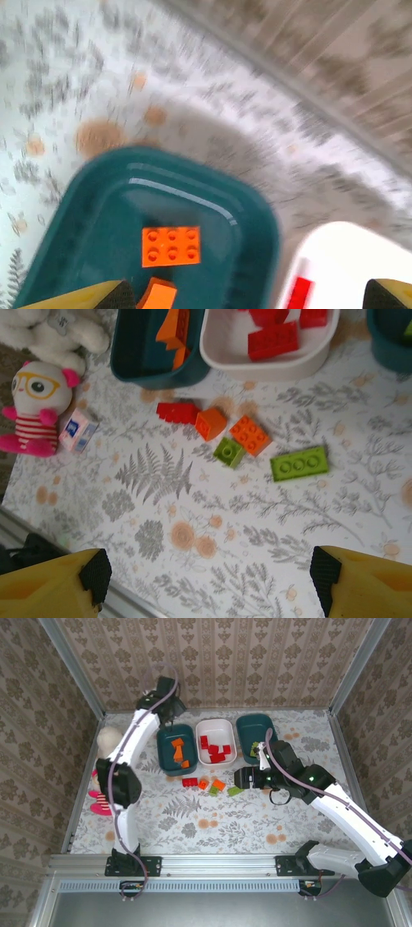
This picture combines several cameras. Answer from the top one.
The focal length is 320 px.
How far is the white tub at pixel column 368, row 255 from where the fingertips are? 280 millimeters.
